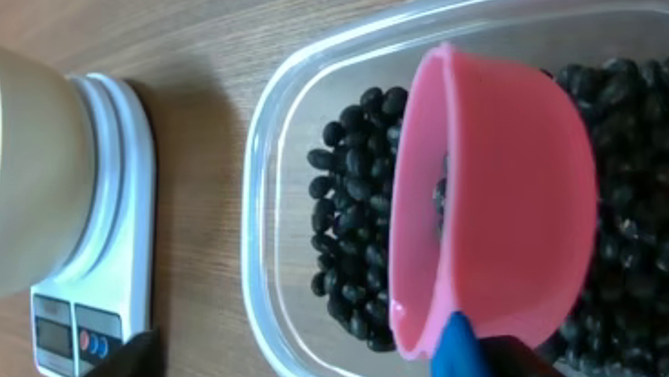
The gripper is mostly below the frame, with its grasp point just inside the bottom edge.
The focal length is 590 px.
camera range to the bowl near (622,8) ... 14 centimeters.
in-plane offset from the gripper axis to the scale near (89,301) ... 16 centimeters left; 18 centimeters down.
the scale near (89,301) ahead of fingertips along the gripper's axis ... 24 centimeters.
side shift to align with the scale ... 16 centimeters left.
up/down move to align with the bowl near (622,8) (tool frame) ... 4 centimeters up.
